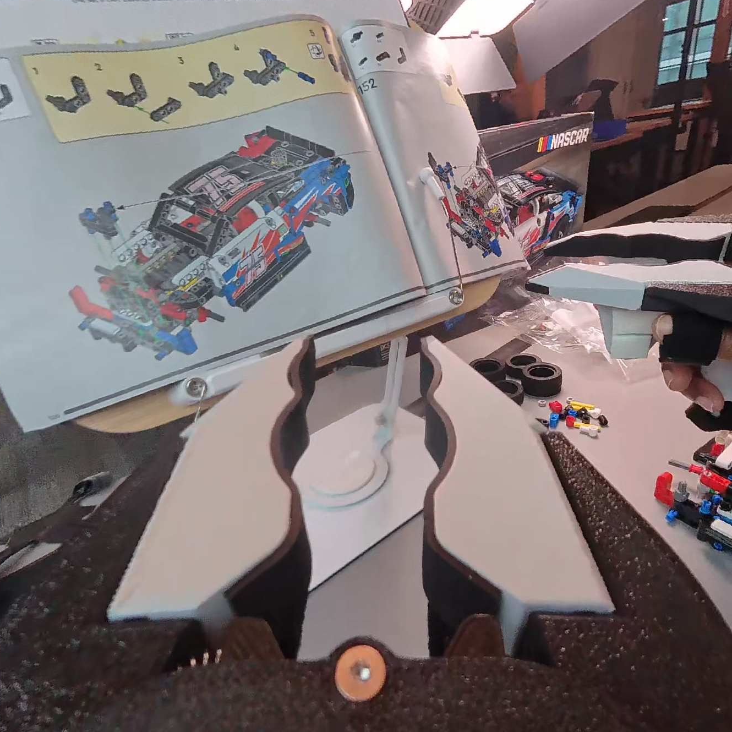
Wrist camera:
From the camera, how far is the open instruction booklet at (171, 215)? approximately 265mm
Which lies at a shorter distance from the camera: the white book stand at (354, 483) or the spot at pixel (705, 42)? the white book stand at (354, 483)
distance camera the spot at pixel (92, 130) approximately 256mm
how far past the spot at pixel (36, 673) is the spot at pixel (491, 266), depth-wise approximately 307mm
Relative to the spot at pixel (255, 596), how far back does the spot at pixel (63, 486) sit? approximately 1621mm
Give me the range from the camera to the spot at pixel (704, 599). approximately 60mm
